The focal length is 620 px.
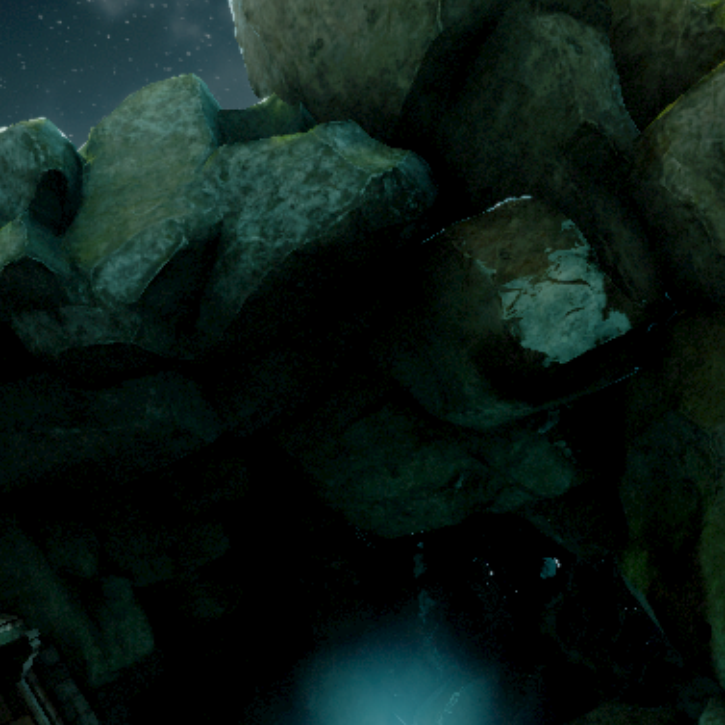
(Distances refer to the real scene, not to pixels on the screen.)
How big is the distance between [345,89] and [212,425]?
5702mm

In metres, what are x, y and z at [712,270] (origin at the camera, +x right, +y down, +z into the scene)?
(4.93, -1.24, 8.58)

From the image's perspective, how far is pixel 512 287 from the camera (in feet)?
29.6

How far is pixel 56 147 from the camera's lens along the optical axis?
9345mm

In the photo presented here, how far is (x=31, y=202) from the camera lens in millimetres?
9226

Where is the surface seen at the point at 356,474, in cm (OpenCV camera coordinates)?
(-10, 263, 1388)

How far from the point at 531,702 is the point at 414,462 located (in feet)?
41.9

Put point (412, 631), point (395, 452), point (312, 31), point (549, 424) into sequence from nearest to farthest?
1. point (312, 31)
2. point (549, 424)
3. point (395, 452)
4. point (412, 631)

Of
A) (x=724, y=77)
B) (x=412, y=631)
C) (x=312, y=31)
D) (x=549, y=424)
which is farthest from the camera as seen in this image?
(x=412, y=631)

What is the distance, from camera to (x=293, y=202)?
9.41 meters

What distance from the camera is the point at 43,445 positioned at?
33.3 feet

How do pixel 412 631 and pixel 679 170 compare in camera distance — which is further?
pixel 412 631

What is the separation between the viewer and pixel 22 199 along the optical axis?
30.4 feet

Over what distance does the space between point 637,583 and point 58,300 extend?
10020 millimetres

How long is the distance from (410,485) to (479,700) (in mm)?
11859

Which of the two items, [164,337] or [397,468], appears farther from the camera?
[397,468]

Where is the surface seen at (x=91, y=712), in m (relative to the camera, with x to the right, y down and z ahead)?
(-4.73, 6.16, 10.31)

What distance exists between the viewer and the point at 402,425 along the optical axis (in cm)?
1327

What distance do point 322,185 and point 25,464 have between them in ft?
21.4

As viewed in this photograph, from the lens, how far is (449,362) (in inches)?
426

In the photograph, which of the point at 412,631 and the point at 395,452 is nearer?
the point at 395,452

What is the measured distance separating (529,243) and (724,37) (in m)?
3.75

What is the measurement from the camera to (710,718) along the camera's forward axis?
8.66 m
